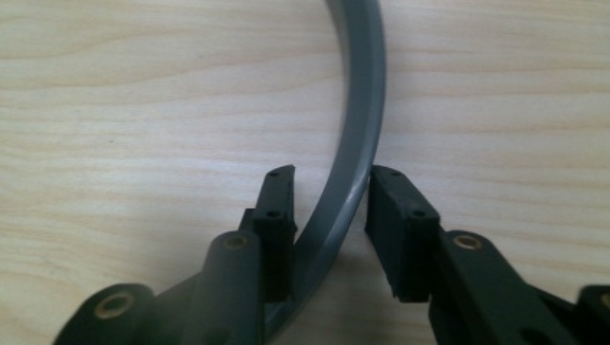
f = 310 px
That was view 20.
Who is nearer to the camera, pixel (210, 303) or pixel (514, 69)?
Pixel (210, 303).
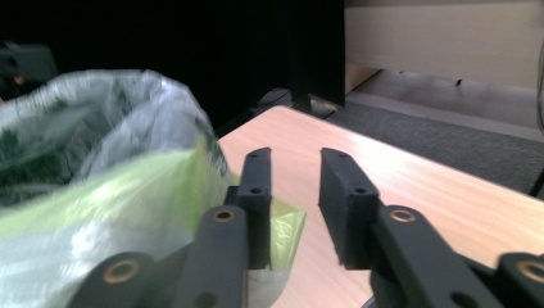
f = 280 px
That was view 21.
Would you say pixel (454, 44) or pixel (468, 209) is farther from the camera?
Pixel (454, 44).
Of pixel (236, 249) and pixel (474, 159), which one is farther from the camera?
Pixel (474, 159).
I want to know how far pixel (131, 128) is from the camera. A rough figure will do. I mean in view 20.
13 cm.
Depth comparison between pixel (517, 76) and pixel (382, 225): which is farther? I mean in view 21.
Pixel (517, 76).
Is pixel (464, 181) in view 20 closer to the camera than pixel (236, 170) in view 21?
Yes.
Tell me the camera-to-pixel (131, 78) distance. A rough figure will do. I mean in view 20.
13 cm.
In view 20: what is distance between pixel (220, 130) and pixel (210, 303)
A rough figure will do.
8 cm.
